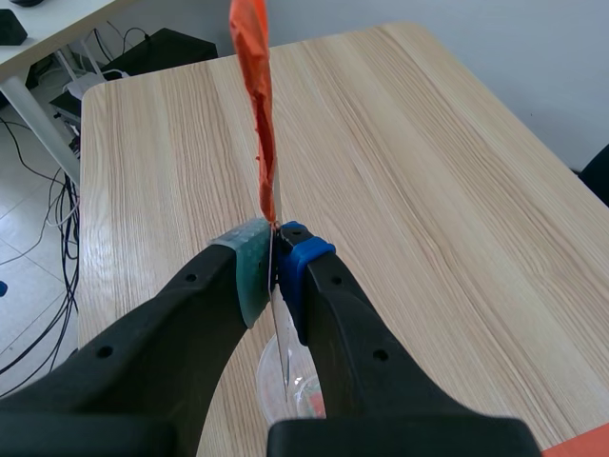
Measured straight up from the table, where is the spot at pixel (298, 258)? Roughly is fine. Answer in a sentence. Its height is 271 millimeters.
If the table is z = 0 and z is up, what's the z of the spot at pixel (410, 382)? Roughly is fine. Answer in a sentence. Its height is 294 millimeters.
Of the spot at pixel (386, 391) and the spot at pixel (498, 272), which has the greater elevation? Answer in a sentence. It's the spot at pixel (386, 391).
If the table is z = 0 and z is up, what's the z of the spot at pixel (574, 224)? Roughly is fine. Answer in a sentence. Its height is 0 millimeters.
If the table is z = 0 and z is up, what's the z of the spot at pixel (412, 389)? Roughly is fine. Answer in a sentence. It's 295 millimeters up.
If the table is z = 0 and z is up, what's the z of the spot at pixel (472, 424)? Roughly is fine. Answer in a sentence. It's 307 millimeters up.
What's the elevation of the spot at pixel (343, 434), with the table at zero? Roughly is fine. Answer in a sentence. It's 309 millimeters up.
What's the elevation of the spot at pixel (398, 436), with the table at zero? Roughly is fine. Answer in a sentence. Its height is 308 millimeters.
